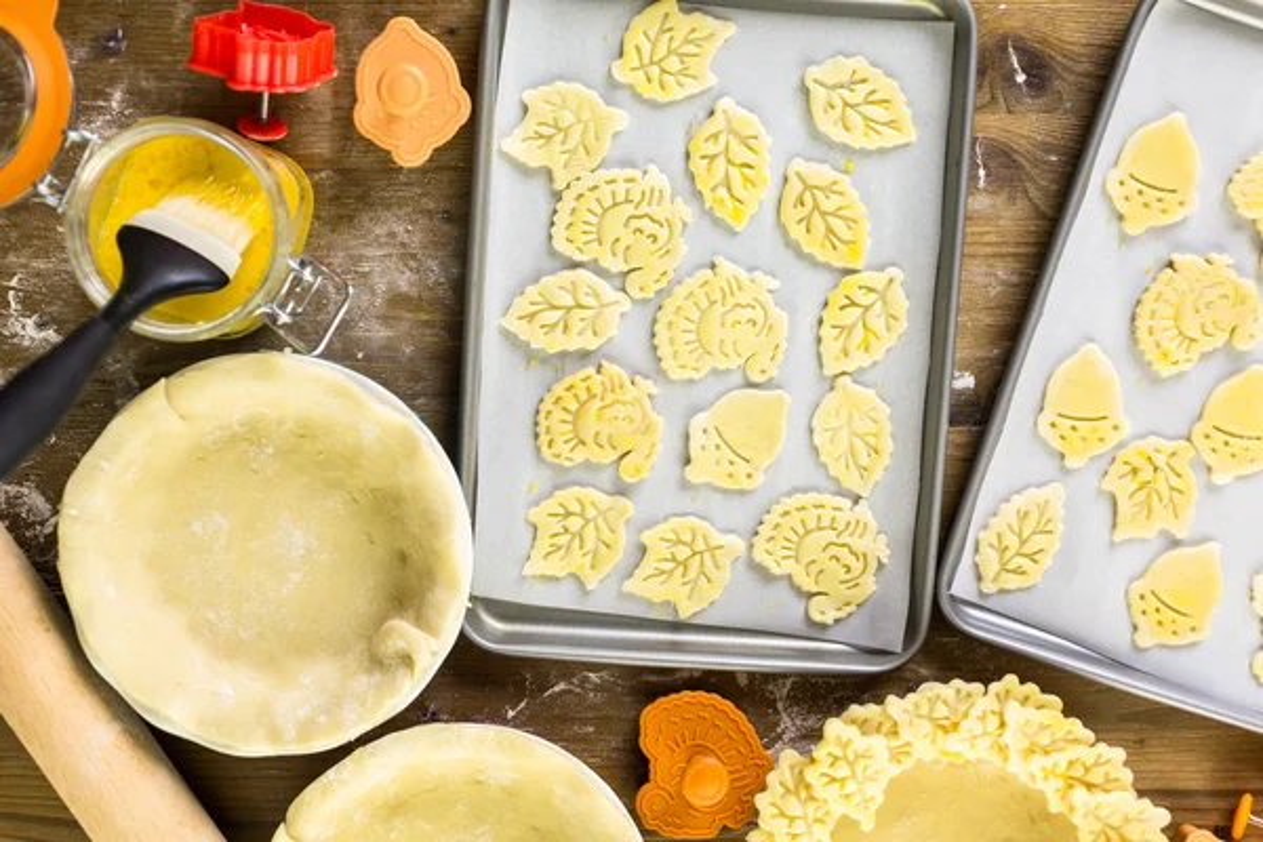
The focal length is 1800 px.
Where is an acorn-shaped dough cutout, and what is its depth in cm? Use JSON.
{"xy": [1083, 407], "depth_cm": 94.4}
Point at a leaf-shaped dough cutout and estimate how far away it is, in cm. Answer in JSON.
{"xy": [731, 163], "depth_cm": 92.9}
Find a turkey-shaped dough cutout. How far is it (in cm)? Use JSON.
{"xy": [624, 226], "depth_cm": 92.7}
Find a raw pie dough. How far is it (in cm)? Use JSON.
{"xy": [266, 556], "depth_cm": 89.9}
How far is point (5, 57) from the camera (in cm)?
87.5
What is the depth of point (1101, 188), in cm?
93.8
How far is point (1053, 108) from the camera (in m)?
0.941
